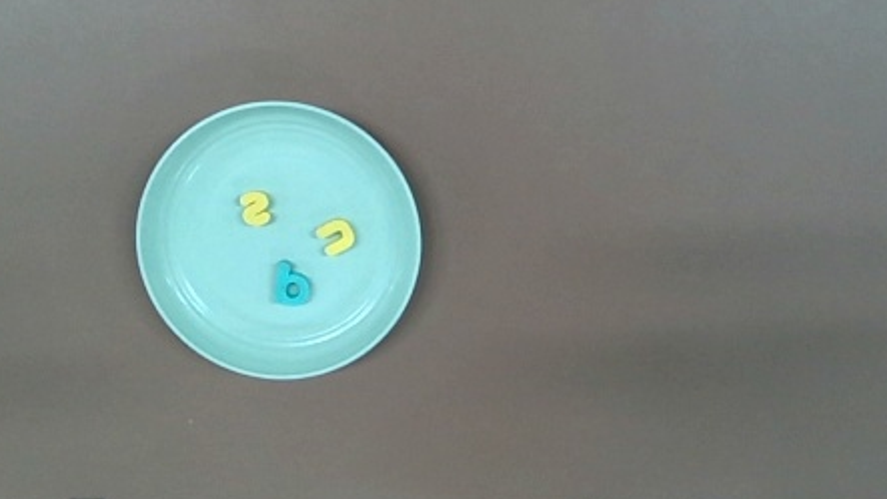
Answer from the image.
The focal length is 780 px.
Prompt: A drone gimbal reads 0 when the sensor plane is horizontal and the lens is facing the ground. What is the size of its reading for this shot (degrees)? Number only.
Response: 13

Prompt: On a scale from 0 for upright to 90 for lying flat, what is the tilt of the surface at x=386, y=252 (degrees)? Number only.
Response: 72

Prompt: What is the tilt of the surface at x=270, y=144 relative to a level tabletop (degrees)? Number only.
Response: 10

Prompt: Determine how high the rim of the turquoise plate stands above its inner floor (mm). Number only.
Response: 16

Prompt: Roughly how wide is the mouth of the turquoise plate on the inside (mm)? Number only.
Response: 187

